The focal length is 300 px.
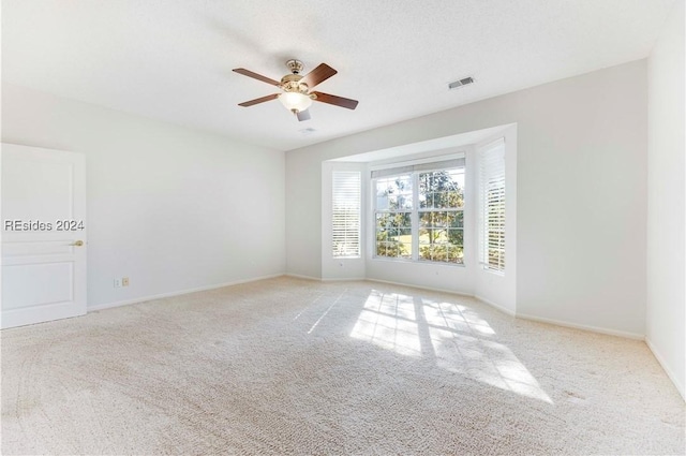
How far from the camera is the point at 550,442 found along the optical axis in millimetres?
1629

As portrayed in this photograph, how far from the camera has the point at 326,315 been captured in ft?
12.6

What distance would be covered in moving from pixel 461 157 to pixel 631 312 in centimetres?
288

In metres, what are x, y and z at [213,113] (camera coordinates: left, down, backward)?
(1.88, -1.67, -4.35)

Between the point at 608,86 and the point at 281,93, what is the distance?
340 cm

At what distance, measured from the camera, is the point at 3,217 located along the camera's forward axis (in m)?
3.32

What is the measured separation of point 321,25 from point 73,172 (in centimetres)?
360

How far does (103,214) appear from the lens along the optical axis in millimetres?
4117

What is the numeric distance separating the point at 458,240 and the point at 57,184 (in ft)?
18.4

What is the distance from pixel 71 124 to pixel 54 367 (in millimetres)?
3062

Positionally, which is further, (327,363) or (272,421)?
(327,363)

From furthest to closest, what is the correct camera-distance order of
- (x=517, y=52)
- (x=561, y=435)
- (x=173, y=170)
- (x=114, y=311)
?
(x=173, y=170)
(x=114, y=311)
(x=517, y=52)
(x=561, y=435)

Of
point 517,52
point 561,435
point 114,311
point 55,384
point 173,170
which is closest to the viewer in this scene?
point 561,435

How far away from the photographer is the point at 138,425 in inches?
69.6

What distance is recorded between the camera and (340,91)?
11.9 feet

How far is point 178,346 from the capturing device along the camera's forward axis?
290cm

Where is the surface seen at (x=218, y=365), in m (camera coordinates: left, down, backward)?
(1.05, 1.15, -2.51)

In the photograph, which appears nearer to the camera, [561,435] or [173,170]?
[561,435]

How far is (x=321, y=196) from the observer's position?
6.03m

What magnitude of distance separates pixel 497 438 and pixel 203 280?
4.88 m

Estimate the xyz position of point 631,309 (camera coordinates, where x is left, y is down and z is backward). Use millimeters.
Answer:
(-2943, 830, -3045)

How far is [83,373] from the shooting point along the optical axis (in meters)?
2.37

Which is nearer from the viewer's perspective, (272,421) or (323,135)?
(272,421)
